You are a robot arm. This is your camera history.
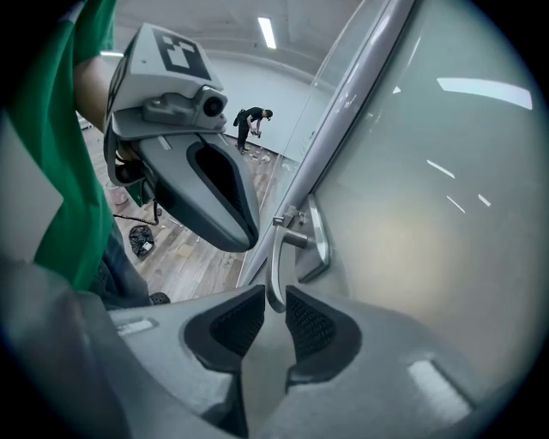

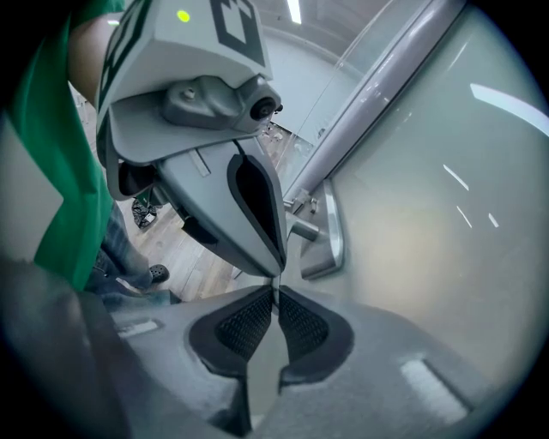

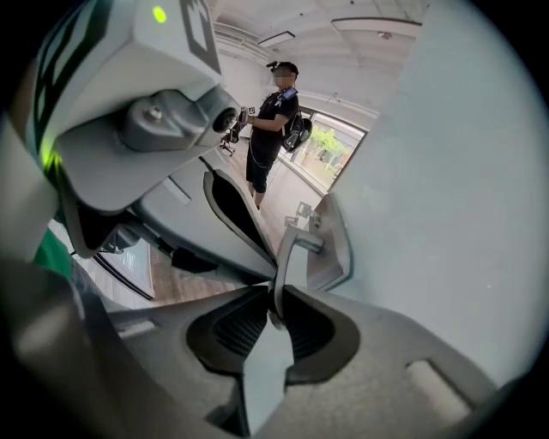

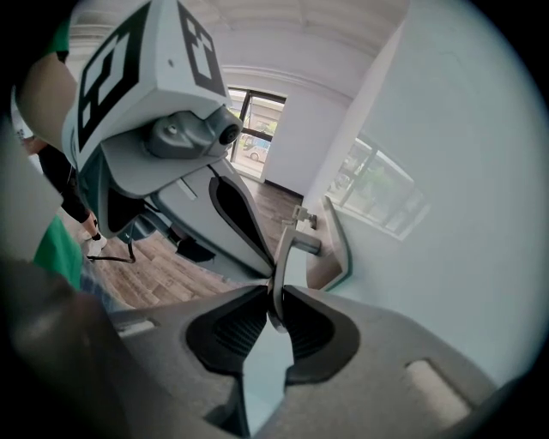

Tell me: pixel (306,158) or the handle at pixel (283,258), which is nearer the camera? handle at pixel (283,258)
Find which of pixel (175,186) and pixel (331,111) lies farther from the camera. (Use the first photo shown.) pixel (331,111)
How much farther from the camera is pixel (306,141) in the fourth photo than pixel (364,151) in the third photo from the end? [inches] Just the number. 81.1
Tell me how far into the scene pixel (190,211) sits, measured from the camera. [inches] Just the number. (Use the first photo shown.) 3.5
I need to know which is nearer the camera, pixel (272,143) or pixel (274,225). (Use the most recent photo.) pixel (274,225)
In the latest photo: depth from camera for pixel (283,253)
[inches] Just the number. 4.6
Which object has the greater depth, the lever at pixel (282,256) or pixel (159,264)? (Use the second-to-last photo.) pixel (159,264)
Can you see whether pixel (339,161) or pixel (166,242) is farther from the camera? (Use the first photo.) pixel (166,242)
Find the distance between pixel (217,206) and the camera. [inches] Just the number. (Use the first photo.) 4.0
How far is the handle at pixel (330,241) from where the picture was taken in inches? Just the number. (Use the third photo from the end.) 5.6
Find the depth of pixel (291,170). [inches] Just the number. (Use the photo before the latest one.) 140.4
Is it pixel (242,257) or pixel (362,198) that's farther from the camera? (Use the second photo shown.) pixel (362,198)
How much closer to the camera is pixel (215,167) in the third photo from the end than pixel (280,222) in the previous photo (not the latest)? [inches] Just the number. 67.4
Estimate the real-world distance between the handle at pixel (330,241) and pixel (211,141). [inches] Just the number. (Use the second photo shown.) 6.0
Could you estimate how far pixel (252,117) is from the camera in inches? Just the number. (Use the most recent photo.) 96.0
